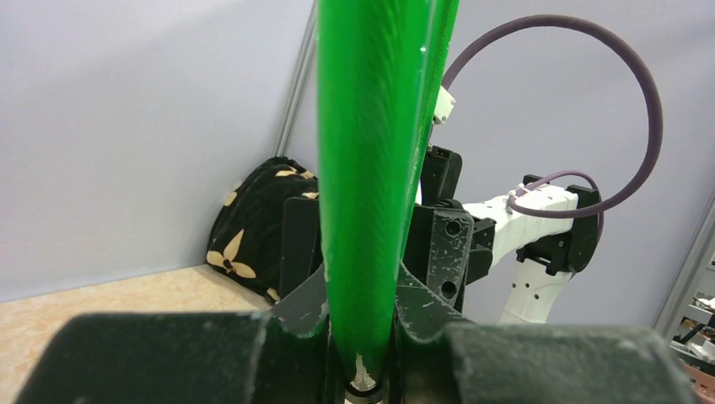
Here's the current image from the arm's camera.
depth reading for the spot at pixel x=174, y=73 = 76.0 centimetres
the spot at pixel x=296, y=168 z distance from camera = 104.9 centimetres
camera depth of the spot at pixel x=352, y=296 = 7.7 centimetres
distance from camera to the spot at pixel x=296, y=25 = 102.3 centimetres
